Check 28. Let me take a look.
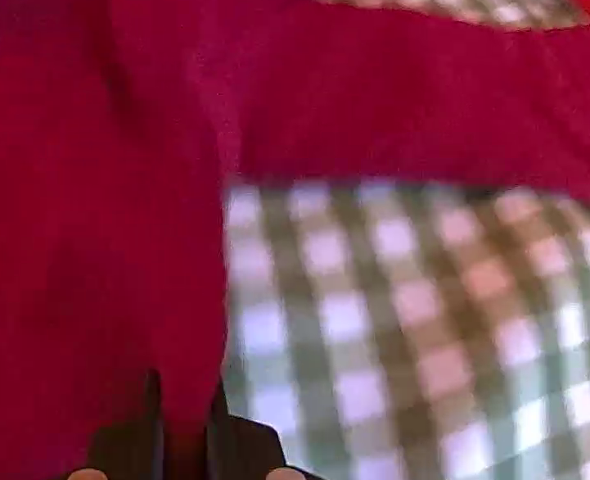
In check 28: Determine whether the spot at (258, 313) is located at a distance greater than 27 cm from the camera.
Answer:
No.
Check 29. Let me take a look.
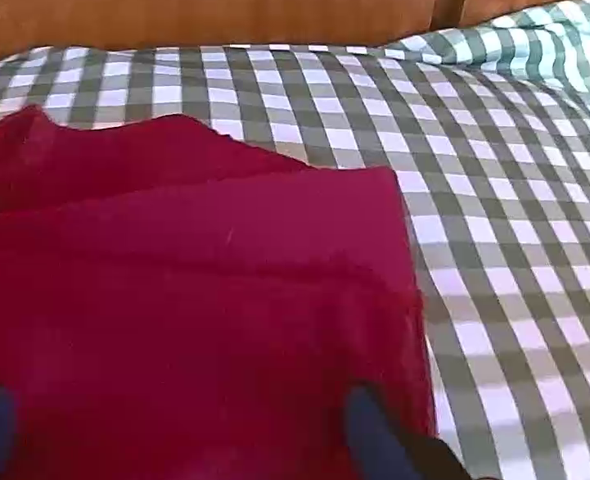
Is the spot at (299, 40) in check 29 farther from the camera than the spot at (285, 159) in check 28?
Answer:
Yes.
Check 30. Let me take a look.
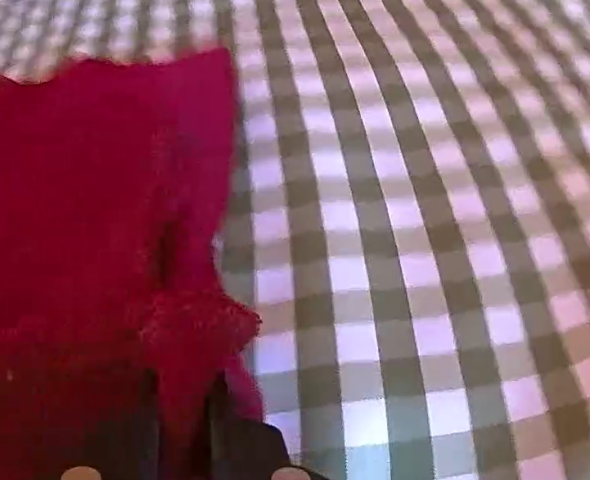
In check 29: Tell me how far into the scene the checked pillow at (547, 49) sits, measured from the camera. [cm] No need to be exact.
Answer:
~37 cm.
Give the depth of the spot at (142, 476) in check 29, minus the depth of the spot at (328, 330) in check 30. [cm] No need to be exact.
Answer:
-9 cm.
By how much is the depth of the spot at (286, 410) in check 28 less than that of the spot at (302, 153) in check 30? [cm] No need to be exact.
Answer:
5 cm.
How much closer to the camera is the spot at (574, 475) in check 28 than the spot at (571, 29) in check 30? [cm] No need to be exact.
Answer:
12 cm.
